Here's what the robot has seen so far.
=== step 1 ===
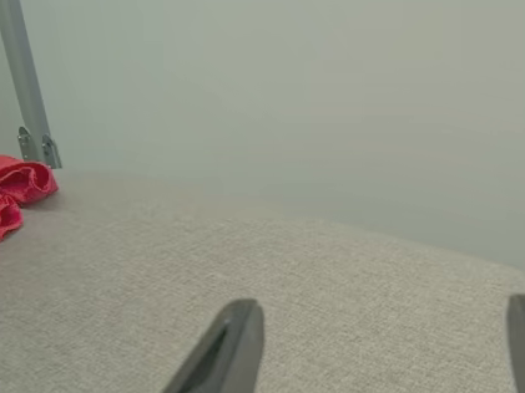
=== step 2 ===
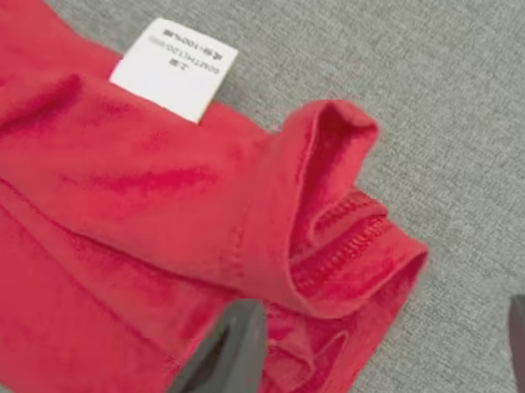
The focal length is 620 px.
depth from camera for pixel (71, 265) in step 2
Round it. Roughly 18 cm.
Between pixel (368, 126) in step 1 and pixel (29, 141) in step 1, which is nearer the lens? Pixel (368, 126) in step 1.
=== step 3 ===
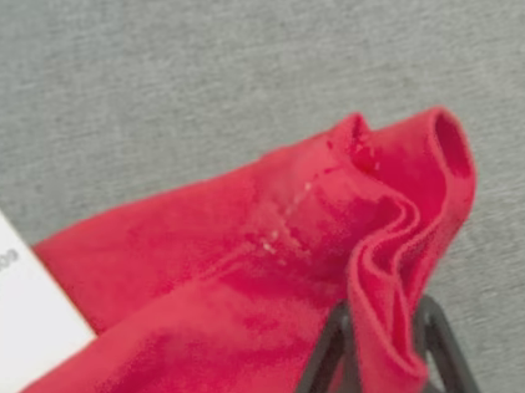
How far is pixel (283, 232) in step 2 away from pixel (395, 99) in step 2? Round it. Roughly 9 cm.
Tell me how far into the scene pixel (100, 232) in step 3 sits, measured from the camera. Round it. Roughly 17 cm.
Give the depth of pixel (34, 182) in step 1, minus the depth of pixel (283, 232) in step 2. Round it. 37 cm.
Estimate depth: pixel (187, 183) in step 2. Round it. Roughly 17 cm.
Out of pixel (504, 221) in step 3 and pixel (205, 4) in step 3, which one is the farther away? Pixel (205, 4) in step 3.
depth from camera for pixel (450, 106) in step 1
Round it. Roughly 69 cm.
